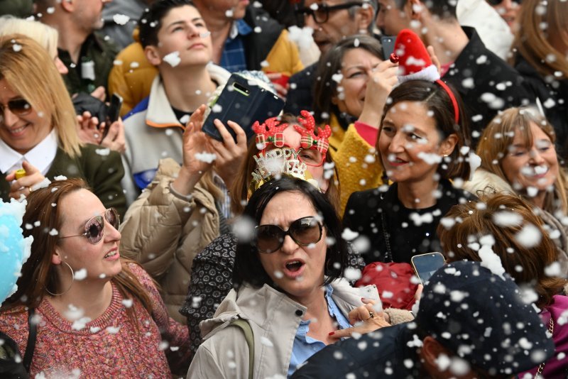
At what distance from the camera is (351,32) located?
41.3 feet

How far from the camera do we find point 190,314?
8086 millimetres

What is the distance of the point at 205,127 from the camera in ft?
31.7

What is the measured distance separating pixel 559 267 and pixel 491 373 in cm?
189

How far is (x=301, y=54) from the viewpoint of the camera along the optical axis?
1339 centimetres

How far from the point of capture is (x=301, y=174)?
26.4 feet

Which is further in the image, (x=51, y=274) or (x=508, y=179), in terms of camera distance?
(x=508, y=179)

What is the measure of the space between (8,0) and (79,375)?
4.53m

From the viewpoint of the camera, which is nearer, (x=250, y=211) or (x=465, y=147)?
(x=250, y=211)

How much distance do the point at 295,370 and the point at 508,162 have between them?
3642 mm

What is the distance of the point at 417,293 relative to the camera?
24.8ft

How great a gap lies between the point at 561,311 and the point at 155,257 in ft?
9.89

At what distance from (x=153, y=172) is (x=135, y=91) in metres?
1.35

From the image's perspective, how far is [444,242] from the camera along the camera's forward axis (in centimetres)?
731

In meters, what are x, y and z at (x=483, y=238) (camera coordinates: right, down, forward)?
(0.75, 0.19, 6.93)

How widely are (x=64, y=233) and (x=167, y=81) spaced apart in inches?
151

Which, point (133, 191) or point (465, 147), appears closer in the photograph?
point (465, 147)

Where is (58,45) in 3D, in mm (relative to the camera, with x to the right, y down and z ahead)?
(-1468, -936, 12016)

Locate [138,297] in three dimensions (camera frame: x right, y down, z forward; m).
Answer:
(-0.65, 0.48, 8.25)

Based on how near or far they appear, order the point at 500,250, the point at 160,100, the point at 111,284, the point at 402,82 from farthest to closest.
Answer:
the point at 160,100, the point at 402,82, the point at 111,284, the point at 500,250

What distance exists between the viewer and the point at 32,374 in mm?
7449

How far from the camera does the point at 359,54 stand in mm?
10977

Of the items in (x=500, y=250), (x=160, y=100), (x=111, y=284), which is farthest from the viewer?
(x=160, y=100)
